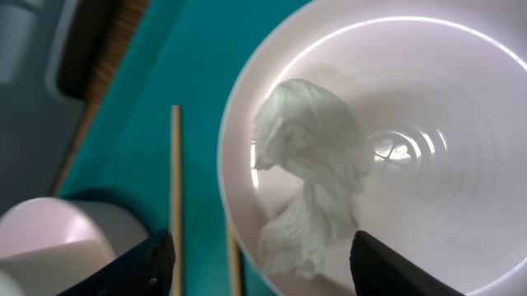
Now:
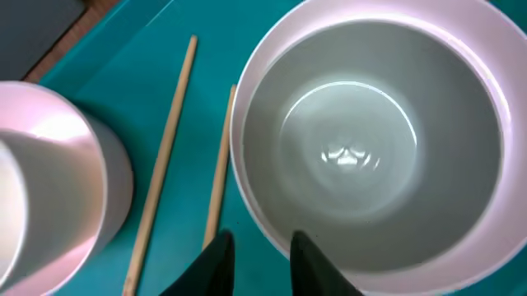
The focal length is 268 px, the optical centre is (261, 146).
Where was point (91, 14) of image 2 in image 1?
[95, 108]
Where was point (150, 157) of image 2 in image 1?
[165, 228]
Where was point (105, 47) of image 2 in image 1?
[107, 136]
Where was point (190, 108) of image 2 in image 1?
[189, 174]
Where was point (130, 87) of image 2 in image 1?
[135, 166]
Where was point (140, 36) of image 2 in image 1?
[133, 118]
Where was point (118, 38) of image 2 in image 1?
[115, 125]
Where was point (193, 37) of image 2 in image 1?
[175, 106]
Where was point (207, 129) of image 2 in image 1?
[208, 192]
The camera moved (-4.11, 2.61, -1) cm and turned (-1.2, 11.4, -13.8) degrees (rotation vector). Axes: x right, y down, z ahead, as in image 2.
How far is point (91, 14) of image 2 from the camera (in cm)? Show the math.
In image 1: (95, 108)
Lens distortion: small
Without the rotation = (95, 108) rotated by (1.2, -11.4, 13.8) degrees = (27, 44)
Disparity in x = 27 - 91 = -64 px
Pixels from centre = 27 - 261 = -234 px
Depth = (focal length · move right - pixels from centre · move ahead) / disparity = (268 · (-4.11) - (-234) · (-1)) / (-64) = (-1101.48 - 234) / (-64) = -1335.48 / (-64) = 20.9 cm
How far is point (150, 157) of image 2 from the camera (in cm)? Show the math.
In image 1: (165, 228)
Lens distortion: small
Without the rotation = (165, 228) rotated by (1.2, -11.4, 13.8) degrees = (82, 196)
Disparity in x = 82 - 150 = -68 px
Pixels from centre = 82 - 261 = -179 px
Depth = (focal length · move right - pixels from centre · move ahead) / disparity = (268 · (-4.11) - (-179) · (-1)) / (-68) = (-1101.48 - 179) / (-68) = -1280.48 / (-68) = 18.8 cm
